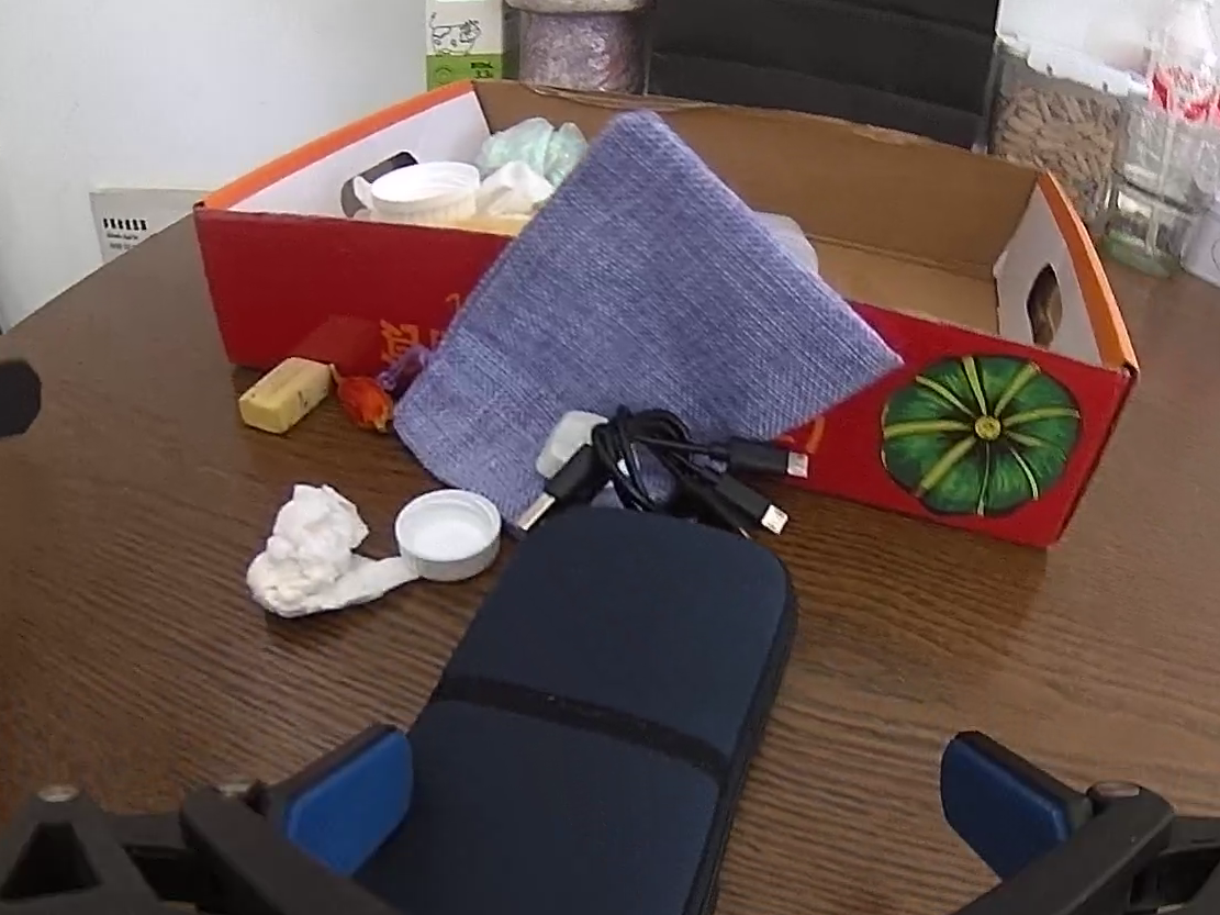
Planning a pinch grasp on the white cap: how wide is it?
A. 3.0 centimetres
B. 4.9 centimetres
A
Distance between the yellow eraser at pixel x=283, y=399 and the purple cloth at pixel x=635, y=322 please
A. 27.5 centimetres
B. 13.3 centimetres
B
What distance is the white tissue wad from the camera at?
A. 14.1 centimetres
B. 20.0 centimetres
B
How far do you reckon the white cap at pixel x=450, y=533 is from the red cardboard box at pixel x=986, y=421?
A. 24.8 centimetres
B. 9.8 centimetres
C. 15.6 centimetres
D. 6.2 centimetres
C
